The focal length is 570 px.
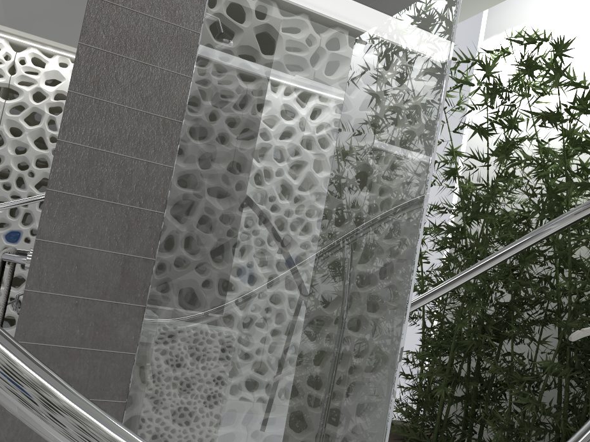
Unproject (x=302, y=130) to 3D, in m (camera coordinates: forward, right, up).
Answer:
(1.79, 0.02, 0.28)

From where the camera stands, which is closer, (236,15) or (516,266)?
(236,15)

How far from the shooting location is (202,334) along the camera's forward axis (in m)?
1.66

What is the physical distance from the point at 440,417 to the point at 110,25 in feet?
13.1

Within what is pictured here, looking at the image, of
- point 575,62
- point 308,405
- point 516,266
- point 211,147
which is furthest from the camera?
point 575,62

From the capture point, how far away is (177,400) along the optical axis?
1625 millimetres

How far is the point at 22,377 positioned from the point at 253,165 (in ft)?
3.83

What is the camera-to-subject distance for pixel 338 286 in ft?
6.02

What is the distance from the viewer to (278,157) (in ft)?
5.76

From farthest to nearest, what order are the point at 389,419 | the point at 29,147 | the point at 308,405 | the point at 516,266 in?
the point at 29,147, the point at 516,266, the point at 389,419, the point at 308,405

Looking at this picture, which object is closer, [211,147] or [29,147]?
[211,147]

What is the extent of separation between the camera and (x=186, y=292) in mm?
1639

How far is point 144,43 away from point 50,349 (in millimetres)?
865

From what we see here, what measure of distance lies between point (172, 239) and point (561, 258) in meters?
3.50

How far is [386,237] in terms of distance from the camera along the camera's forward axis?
1.91 meters

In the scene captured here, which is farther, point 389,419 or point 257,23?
point 389,419

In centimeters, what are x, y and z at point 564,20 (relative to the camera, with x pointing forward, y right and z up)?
(548, 261, 194)

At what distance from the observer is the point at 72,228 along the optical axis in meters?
1.51

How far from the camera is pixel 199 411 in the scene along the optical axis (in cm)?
165

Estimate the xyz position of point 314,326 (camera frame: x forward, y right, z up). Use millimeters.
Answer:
(1801, 61, -337)

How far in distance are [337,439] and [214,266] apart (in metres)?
0.71

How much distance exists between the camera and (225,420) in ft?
5.52

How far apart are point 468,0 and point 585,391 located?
11.1ft
